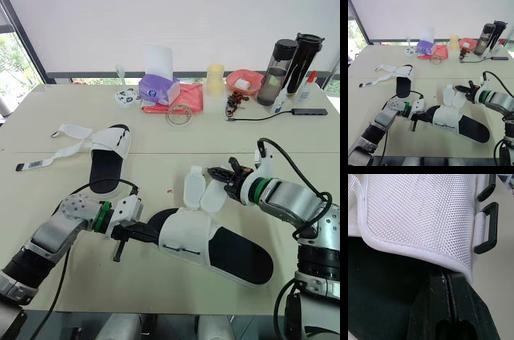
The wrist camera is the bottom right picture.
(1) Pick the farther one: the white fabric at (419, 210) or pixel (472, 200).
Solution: pixel (472, 200)
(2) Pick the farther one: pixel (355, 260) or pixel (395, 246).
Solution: pixel (355, 260)
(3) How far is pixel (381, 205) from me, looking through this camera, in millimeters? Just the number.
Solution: 94
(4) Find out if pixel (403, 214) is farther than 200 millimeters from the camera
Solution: no
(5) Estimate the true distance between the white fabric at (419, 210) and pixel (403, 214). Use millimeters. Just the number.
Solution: 9
